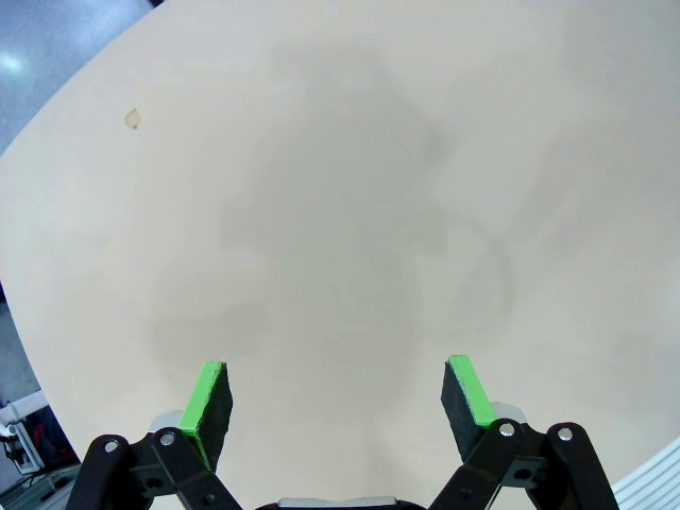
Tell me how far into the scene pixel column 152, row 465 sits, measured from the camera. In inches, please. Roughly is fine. 3 in.
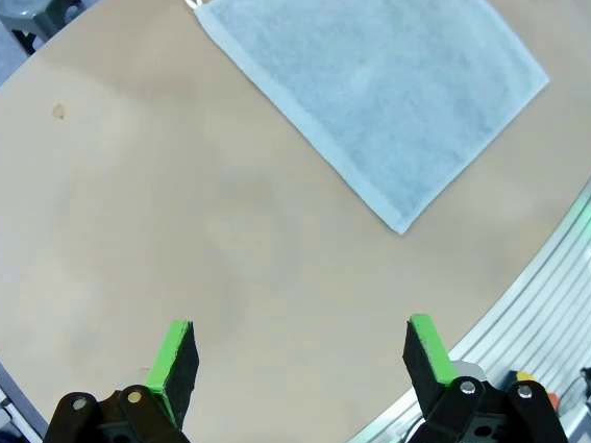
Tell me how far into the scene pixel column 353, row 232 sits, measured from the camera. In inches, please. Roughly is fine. 15 in.
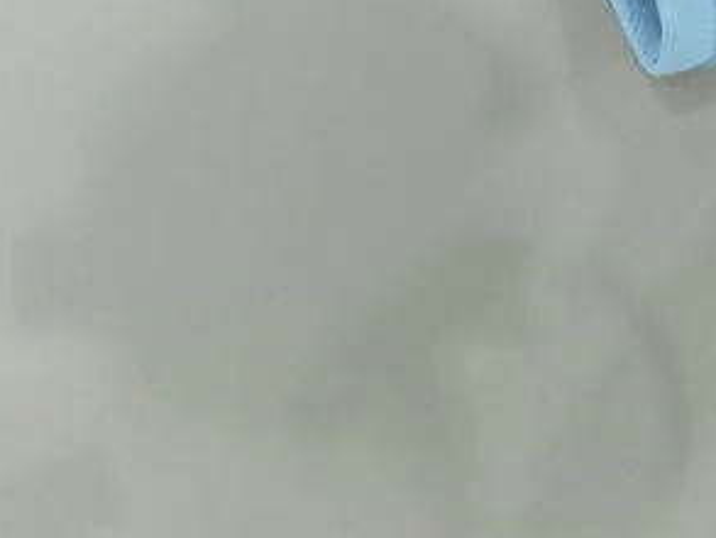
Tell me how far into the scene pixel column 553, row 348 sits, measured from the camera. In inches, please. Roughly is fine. 10 in.
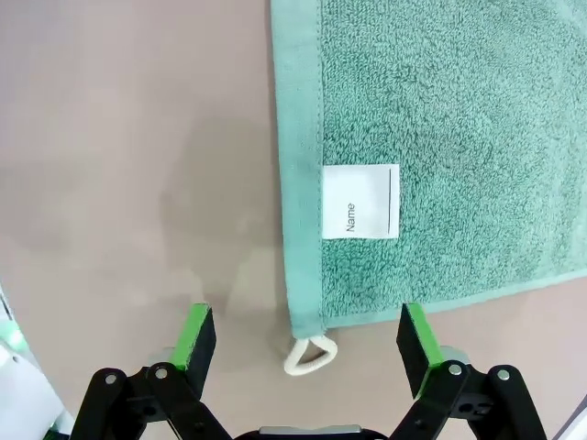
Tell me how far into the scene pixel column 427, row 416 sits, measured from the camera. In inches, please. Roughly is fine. 3 in.
